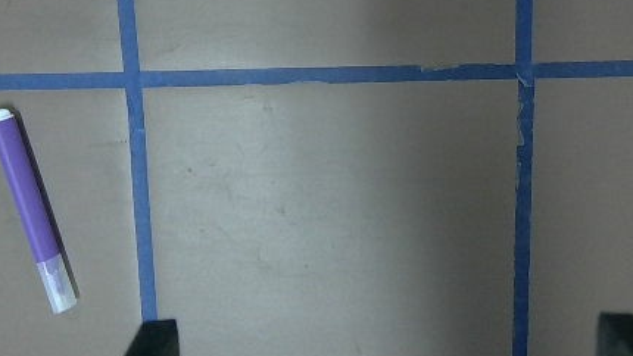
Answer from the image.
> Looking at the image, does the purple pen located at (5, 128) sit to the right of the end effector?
No
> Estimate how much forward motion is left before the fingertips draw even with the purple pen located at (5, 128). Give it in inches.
10.0 in ahead.
